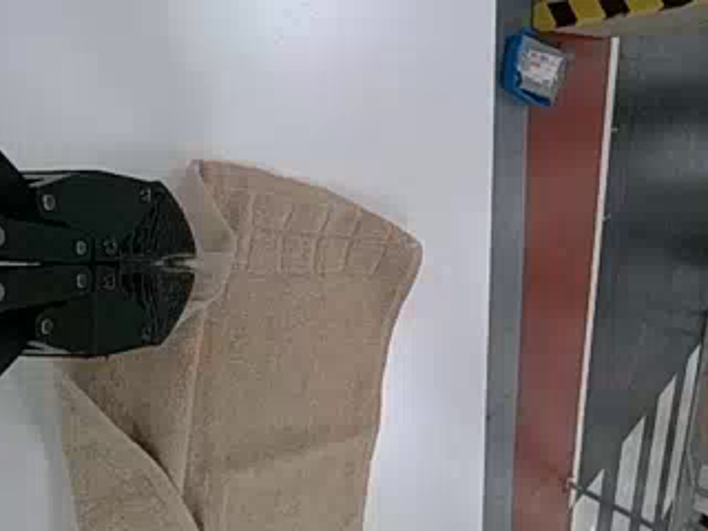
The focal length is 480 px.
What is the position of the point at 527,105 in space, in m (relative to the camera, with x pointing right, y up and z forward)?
(0.748, 0.693, 2.054)

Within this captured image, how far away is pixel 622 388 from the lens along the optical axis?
147.77 inches

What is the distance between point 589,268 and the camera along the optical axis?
9.349ft

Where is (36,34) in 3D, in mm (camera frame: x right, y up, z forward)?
(-155, 113, 231)

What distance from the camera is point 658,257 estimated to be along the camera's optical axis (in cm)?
377.9

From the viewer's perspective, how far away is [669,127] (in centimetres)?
340.4

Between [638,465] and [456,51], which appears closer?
[456,51]

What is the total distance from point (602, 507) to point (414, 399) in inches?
172.55

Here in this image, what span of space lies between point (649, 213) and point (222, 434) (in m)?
3.86

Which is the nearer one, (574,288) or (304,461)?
(304,461)

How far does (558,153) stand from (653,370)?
3.06 meters

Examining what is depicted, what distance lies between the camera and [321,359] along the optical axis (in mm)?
382

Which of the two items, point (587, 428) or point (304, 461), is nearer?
point (304, 461)

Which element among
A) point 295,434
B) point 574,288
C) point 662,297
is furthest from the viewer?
point 662,297

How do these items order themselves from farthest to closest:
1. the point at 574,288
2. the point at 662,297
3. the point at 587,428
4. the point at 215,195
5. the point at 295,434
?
1. the point at 662,297
2. the point at 587,428
3. the point at 574,288
4. the point at 295,434
5. the point at 215,195

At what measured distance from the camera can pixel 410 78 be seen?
404 mm

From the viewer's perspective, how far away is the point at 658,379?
14.678 ft

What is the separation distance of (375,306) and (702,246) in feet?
18.29

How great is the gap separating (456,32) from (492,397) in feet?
6.93

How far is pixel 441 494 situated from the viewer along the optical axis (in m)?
0.56

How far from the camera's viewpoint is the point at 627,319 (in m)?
3.50

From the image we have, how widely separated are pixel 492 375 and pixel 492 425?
294 mm

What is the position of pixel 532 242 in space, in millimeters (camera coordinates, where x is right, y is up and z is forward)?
(851, 112, 2288)
